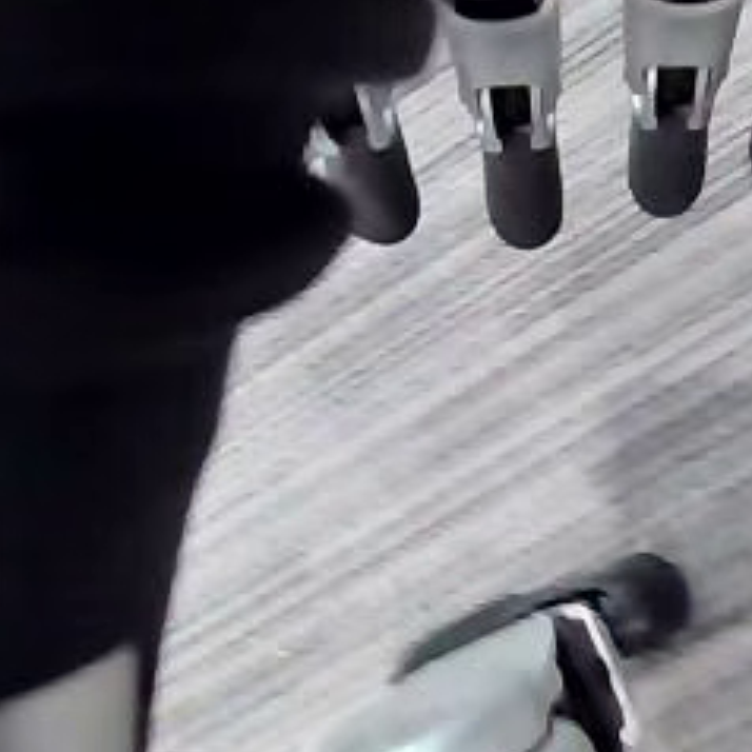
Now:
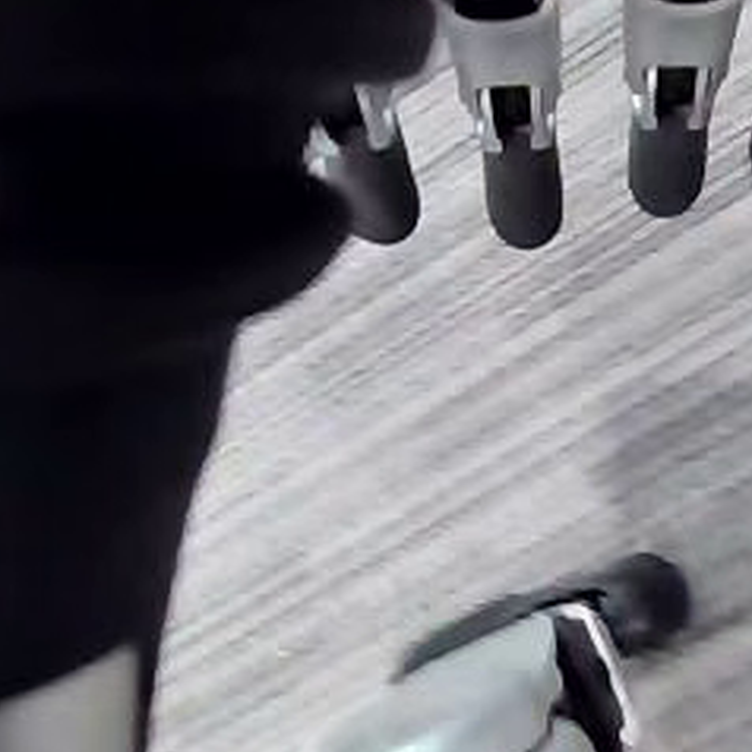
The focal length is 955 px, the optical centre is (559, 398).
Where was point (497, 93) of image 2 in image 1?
on the gripper
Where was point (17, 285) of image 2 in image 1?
on the gripper
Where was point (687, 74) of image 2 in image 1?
on the gripper
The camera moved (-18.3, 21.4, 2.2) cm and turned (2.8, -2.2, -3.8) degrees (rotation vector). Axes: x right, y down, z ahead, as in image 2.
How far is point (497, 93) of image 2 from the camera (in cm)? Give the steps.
Match in image 1: it moves with the camera, so can't triangulate
Depth by eye ≈ 15.5 cm
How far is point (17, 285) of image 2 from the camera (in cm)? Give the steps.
Match in image 1: it moves with the camera, so can't triangulate
Depth by eye ≈ 4.5 cm
